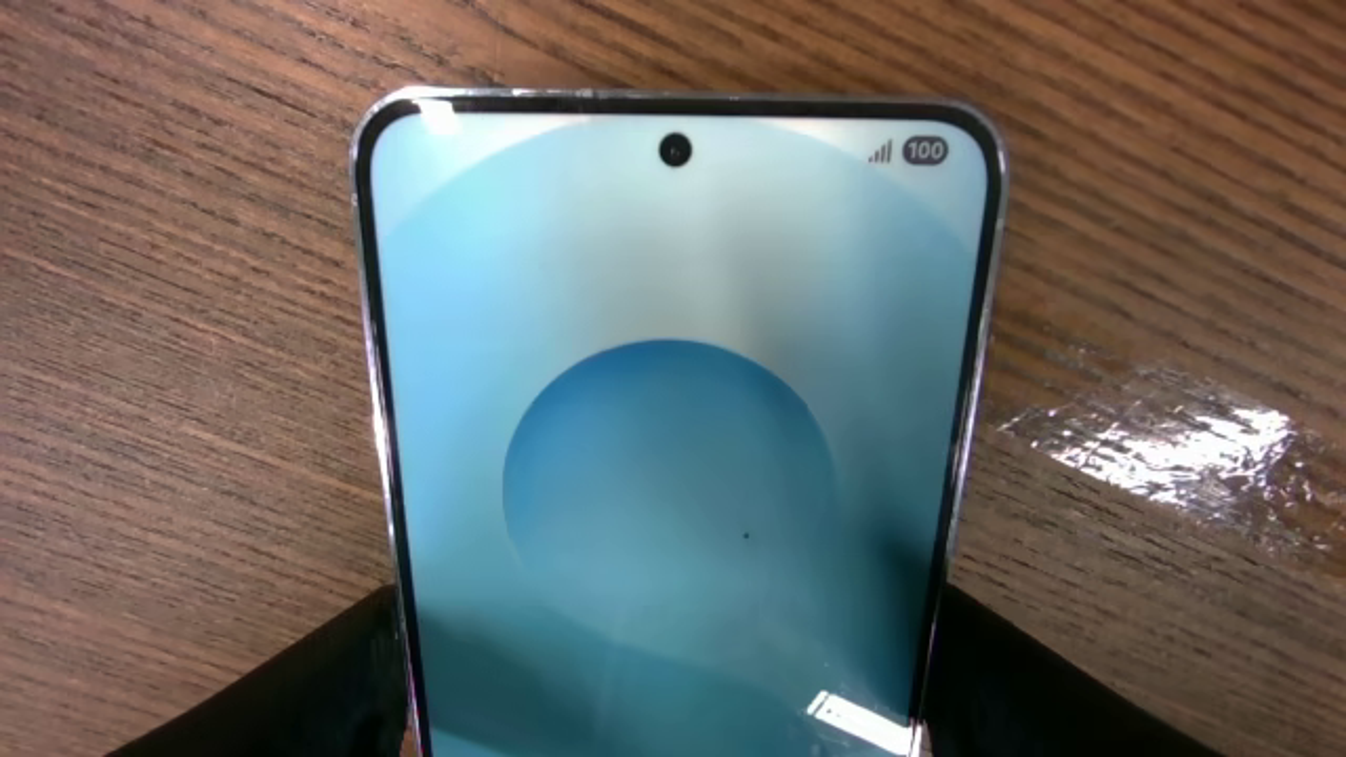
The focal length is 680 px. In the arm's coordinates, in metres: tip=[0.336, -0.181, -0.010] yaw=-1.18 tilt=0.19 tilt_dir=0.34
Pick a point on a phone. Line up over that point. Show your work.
Phone: pixel (680, 272)
Spot straight below the gripper: (667, 622)
Offset right in the picture ≈ 0.001 m
Offset up in the picture ≈ 0.049 m
Picture right, in the arm's axes = (cos(yaw), sin(yaw)) = (cos(-1.18), sin(-1.18)) = (0.381, -0.925)
Picture up, in the arm's axes = (-sin(yaw), cos(yaw)) = (0.925, 0.381)
Move = offset right × picture right + offset up × picture up = 0.001 × (0.381, -0.925) + 0.049 × (0.925, 0.381) = (0.046, 0.018) m
Target = tip + move = (0.336, -0.181) + (0.046, 0.018) = (0.382, -0.163) m
Distance to move = √(0.046² + 0.018²) = 0.049 m
Lined up before moving (within 0.02 m)? 0.049 ≥ 0.02, so no
